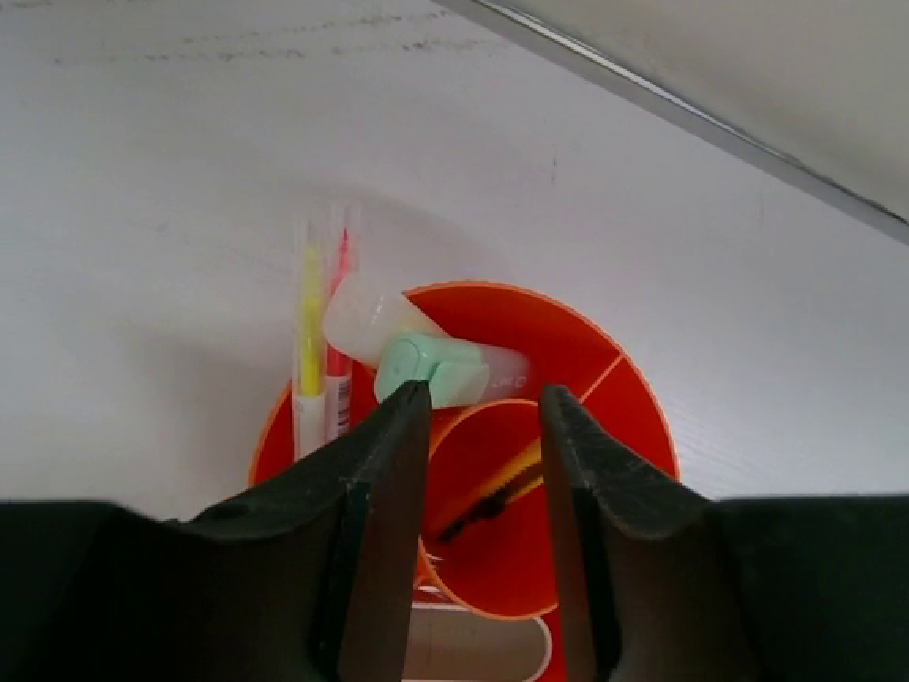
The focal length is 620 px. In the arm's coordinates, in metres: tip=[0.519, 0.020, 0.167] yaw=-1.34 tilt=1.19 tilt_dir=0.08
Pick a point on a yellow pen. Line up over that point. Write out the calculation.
Yellow pen: at (313, 346)
Going straight down, the gripper lands at: (446, 413)
Gap right in the image ~ -0.039 m
Gap up in the image ~ 0.017 m
Image right, in the arm's axes = (cos(yaw), sin(yaw)) = (cos(-1.34), sin(-1.34)) = (0.229, -0.973)
Image up, in the arm's axes = (-sin(yaw), cos(yaw)) = (0.973, 0.229)
Move = gap right * image right + gap up * image up = -0.039 * (0.229, -0.973) + 0.017 * (0.973, 0.229) = (0.008, 0.042) m
Goal = tip + move = (0.519, 0.020) + (0.008, 0.042) = (0.527, 0.062) m
Distance to move = sqrt(0.008**2 + 0.042**2) = 0.043 m
Already lined up (within 0.02 m)? 0.043 >= 0.02, so no
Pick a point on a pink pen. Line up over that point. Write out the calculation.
Pink pen: at (344, 215)
Going straight down, the gripper lands at: (446, 413)
Gap right in the image ~ -0.024 m
Gap up in the image ~ 0.107 m
Image right, in the arm's axes = (cos(yaw), sin(yaw)) = (cos(-1.34), sin(-1.34)) = (0.229, -0.973)
Image up, in the arm's axes = (-sin(yaw), cos(yaw)) = (0.973, 0.229)
Move = gap right * image right + gap up * image up = -0.024 * (0.229, -0.973) + 0.107 * (0.973, 0.229) = (0.099, 0.048) m
Goal = tip + move = (0.519, 0.020) + (0.099, 0.048) = (0.618, 0.068) m
Distance to move = sqrt(0.099**2 + 0.048**2) = 0.110 m
Already lined up (within 0.02 m)? 0.110 >= 0.02, so no
